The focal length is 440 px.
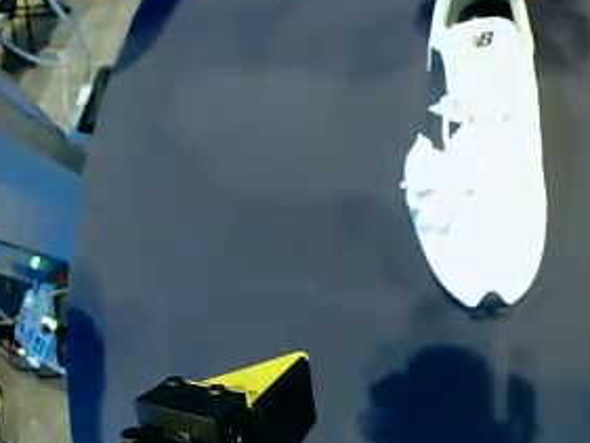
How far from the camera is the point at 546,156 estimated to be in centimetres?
32.9

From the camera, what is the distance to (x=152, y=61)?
50.8 centimetres

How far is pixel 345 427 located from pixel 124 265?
272 millimetres

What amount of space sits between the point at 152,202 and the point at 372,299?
0.824 ft

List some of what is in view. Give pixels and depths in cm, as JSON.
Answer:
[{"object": "shoe", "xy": [483, 135], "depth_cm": 26.8}]

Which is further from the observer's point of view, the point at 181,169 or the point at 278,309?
the point at 181,169

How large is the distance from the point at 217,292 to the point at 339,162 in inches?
6.39

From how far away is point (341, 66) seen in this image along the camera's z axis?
0.415 metres

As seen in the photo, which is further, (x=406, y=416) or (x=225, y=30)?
(x=225, y=30)

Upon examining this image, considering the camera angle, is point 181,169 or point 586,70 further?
point 181,169

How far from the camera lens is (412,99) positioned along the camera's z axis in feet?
1.254

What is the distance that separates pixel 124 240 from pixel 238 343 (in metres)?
0.172

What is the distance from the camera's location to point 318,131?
0.406m

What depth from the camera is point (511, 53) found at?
26.7cm

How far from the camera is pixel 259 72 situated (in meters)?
0.446

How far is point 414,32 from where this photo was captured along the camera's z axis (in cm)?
39.9

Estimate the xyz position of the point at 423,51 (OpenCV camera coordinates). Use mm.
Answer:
(115, -164, 391)

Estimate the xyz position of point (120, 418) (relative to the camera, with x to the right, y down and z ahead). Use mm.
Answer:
(-205, 200, 417)
